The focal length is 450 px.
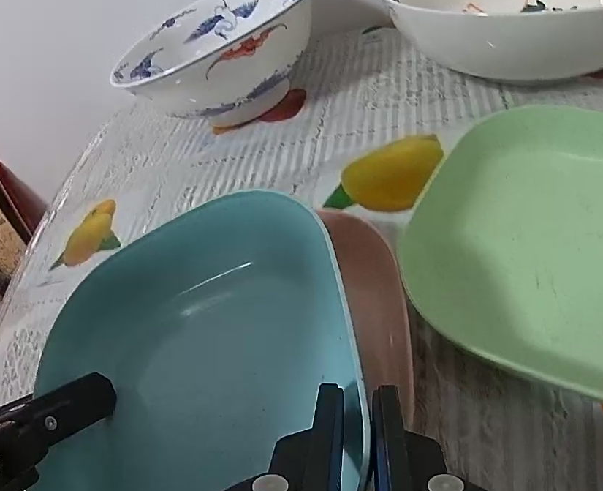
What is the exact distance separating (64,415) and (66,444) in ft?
0.062

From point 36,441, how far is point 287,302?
103 mm

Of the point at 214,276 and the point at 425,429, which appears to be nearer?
the point at 425,429

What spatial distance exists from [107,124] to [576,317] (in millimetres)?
505

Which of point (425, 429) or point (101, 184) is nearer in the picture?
point (425, 429)

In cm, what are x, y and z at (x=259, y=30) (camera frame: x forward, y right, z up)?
(26.7, -3.0, 13.8)

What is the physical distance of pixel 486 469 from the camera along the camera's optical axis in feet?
0.440

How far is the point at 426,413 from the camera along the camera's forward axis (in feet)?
0.515

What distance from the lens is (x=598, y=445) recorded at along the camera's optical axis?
0.121 meters

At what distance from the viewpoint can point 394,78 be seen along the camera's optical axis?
31.4 centimetres

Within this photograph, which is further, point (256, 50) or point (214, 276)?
point (256, 50)

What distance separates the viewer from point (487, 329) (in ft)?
0.550

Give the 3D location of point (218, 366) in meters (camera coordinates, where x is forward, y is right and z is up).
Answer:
(0.168, -0.033, -0.046)

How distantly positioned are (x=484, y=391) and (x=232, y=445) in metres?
0.095

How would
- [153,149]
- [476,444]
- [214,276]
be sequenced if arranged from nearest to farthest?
[476,444] < [214,276] < [153,149]

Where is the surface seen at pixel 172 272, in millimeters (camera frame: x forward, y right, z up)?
(190, -56, -11)

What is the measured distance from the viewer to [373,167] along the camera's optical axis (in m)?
0.242

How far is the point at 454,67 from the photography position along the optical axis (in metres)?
0.264

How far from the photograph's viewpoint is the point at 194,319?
0.616ft

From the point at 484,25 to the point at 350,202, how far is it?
12.2cm

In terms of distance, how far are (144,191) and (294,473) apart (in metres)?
0.301

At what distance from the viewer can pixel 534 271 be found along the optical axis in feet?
0.576

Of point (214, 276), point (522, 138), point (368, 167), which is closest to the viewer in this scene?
point (214, 276)
